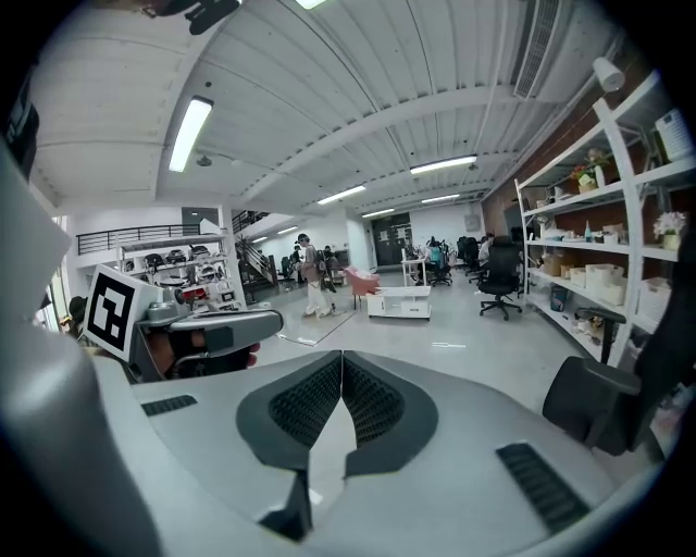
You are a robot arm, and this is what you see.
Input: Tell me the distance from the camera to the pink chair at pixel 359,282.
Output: That's 3.19 meters.
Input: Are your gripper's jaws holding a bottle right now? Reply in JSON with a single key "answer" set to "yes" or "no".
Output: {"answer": "no"}
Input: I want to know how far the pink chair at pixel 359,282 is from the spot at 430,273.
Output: Estimated: 2.53 meters.
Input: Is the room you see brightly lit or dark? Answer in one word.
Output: Bright
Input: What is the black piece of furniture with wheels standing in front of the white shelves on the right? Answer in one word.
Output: Chair
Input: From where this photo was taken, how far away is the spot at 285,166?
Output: 2.45 meters.
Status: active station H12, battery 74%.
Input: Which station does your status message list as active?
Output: Station H12
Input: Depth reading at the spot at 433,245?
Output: The depth is 4.06 meters.
